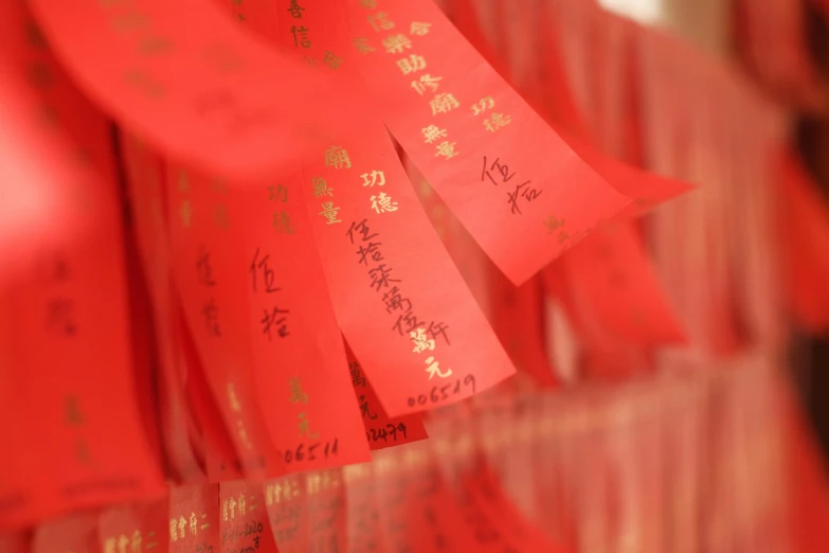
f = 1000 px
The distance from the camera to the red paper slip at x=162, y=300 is 49.0 centimetres.
